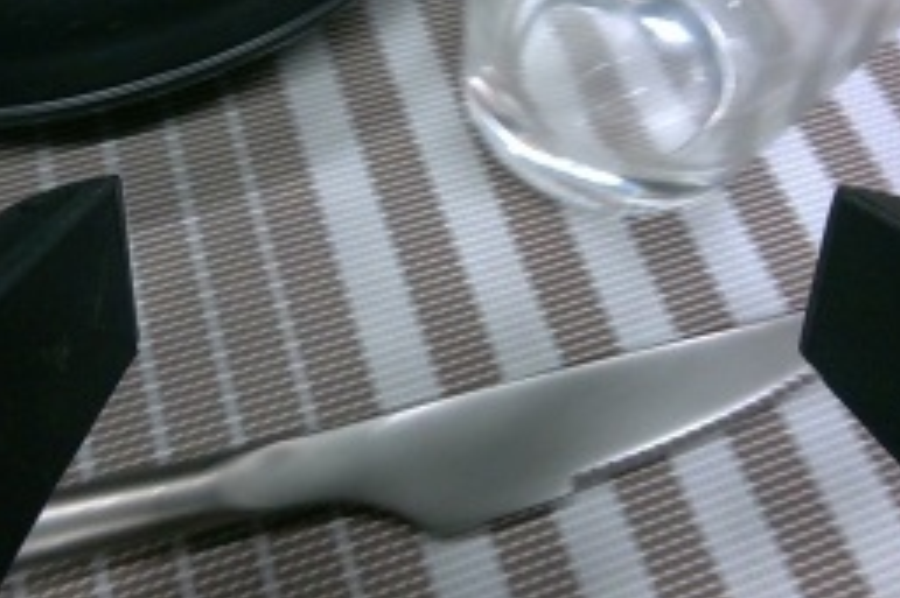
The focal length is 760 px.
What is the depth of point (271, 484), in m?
0.12
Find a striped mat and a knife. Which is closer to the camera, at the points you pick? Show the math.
Striped mat: pixel (253, 194), depth ~ 15.0 cm
Knife: pixel (428, 445), depth ~ 12.6 cm
Comparison: 12.6 < 15.0
Closer: knife
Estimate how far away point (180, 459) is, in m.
0.13
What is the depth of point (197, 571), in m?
0.12
